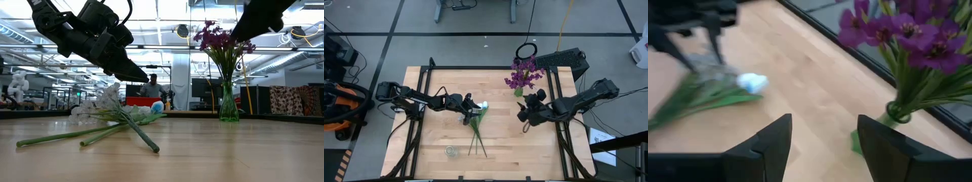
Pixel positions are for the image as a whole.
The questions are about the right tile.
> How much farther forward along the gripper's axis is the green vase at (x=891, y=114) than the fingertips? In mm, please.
106 mm
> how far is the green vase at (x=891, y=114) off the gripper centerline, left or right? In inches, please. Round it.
right: 4 in
